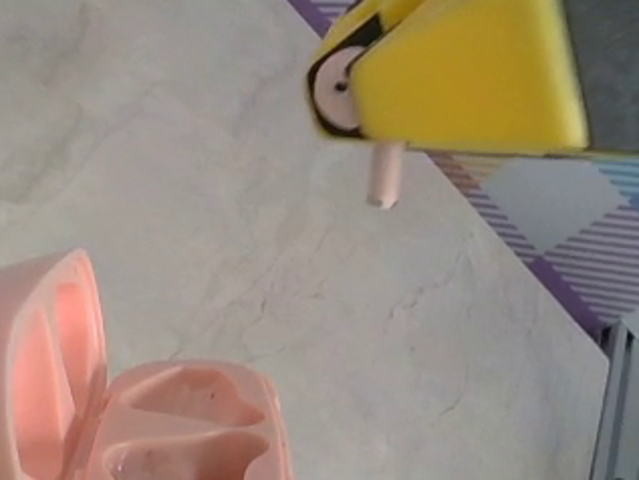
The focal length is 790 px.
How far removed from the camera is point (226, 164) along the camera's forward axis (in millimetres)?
493

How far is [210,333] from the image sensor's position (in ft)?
1.313

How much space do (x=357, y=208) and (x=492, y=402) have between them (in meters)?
0.158

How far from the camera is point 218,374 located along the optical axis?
0.091 m

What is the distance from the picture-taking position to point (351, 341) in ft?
1.571

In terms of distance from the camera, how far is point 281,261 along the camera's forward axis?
0.476 meters

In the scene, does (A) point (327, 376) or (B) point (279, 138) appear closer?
(A) point (327, 376)

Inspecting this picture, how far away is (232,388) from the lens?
0.089m

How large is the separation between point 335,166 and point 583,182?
0.885 ft

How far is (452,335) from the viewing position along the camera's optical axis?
0.563m

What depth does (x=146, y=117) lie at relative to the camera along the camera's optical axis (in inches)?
18.25

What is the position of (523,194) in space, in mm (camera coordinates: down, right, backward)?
(-41, 182, -766)

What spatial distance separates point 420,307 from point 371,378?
9.6 centimetres

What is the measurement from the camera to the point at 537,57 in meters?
0.143

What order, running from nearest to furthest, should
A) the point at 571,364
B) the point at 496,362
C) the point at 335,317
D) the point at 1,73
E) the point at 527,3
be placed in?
the point at 527,3 → the point at 1,73 → the point at 335,317 → the point at 496,362 → the point at 571,364

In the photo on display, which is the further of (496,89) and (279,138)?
(279,138)

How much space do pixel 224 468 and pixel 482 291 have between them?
56.8cm

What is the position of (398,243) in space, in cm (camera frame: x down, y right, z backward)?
(0.2, 5.4, -58.4)

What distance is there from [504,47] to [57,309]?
95mm

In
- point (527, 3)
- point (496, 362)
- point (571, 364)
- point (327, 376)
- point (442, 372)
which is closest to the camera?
point (527, 3)

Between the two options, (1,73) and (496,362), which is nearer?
(1,73)

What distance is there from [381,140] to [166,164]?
0.314m

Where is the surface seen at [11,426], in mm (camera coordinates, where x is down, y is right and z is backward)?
(15, -25, -61)
